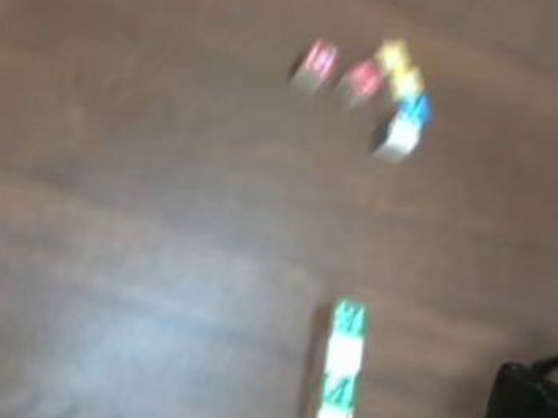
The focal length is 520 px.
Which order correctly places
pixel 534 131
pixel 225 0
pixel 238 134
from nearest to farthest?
pixel 238 134 < pixel 225 0 < pixel 534 131

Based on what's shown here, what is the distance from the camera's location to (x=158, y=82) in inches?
19.69

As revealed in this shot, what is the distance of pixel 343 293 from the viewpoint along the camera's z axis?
20.21 inches

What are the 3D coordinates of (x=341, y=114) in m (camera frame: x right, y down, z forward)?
(0.065, -0.102, 0.581)

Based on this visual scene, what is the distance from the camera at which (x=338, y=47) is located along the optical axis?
610mm

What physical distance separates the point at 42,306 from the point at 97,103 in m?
0.191

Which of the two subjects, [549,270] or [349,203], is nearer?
[349,203]

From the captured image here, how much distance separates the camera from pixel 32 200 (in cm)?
41.7

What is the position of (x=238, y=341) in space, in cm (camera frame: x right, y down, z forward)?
(-3.6, 11.6, 45.6)

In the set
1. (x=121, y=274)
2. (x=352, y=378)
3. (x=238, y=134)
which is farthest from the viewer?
(x=238, y=134)

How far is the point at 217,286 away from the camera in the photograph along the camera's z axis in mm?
463

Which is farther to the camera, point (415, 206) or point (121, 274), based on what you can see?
point (415, 206)

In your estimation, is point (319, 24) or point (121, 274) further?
point (319, 24)

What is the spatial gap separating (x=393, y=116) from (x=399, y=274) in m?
0.168

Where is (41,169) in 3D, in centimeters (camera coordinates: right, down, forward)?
(-20.5, -3.4, 42.7)

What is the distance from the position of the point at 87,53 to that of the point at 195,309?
26.2cm

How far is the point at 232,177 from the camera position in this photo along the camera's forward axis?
502 mm

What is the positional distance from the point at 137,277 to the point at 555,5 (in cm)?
56.8

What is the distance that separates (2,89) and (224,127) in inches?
8.21

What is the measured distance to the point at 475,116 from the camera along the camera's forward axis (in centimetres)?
66.4

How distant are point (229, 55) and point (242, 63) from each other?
0.016 meters

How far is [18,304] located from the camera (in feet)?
1.274

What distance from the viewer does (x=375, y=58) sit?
0.598 meters
